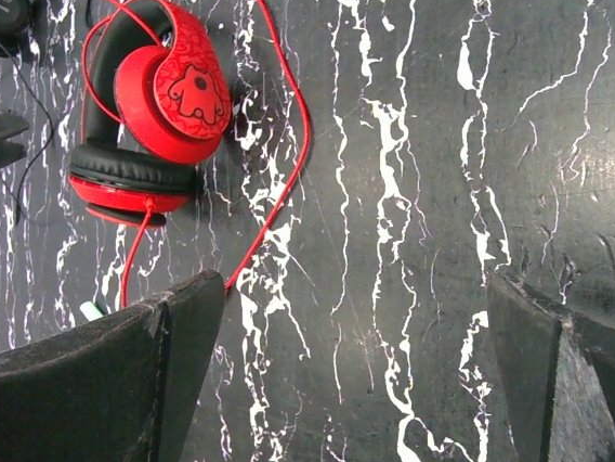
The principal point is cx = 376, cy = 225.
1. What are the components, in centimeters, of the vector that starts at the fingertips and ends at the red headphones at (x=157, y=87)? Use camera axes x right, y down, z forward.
(-14.0, -11.0, 16.6)
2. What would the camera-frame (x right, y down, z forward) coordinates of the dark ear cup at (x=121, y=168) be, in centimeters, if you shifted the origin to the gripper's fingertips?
(-17.3, -5.8, 18.2)
